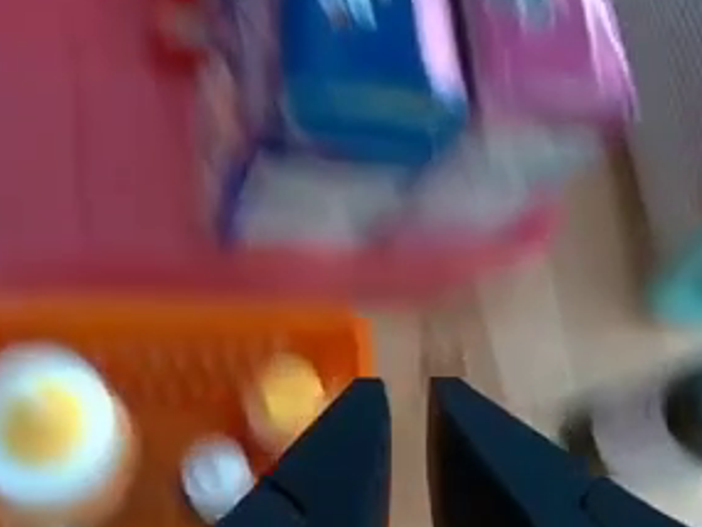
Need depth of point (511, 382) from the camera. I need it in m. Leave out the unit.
0.291
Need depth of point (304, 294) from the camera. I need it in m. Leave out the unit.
0.248
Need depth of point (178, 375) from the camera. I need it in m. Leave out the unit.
0.232
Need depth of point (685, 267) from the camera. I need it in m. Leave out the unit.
0.270
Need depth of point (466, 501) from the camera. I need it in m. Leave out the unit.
0.085
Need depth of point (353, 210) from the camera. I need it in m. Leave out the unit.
0.200
